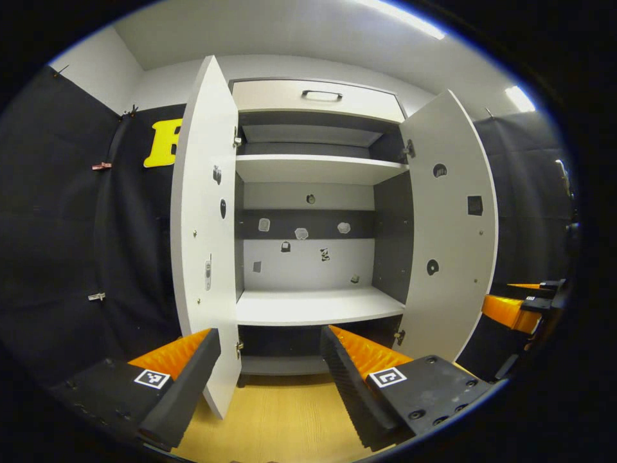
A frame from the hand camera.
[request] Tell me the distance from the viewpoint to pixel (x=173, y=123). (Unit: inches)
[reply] Close to 28.7 inches.
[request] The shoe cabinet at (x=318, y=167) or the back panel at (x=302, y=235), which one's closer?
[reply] The shoe cabinet is in front.
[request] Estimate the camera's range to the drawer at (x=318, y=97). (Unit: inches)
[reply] That's 18.6 inches.
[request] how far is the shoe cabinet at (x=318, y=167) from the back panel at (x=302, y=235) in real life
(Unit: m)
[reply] Close to 0.309 meters.
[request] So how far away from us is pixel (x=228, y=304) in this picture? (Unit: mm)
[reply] 397 millimeters.
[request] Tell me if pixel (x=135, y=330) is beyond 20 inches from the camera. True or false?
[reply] True
